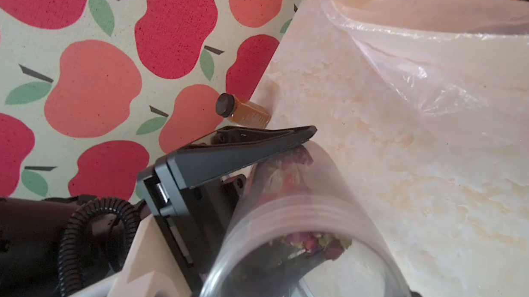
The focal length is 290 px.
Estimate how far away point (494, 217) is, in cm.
33.3
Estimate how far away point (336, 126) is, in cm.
50.2
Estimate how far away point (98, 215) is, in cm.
17.4
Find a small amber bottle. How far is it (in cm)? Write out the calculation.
Pixel: (244, 113)
Endpoints: (216, 102), (268, 122)
Apparent span = sqrt((268 - 216)^2 + (122 - 102)^2) = 56 px
Actual span ≈ 11.3 cm
Depth = focal length * actual span / apparent span = 290 * 11.3 / 56 = 58.5 cm
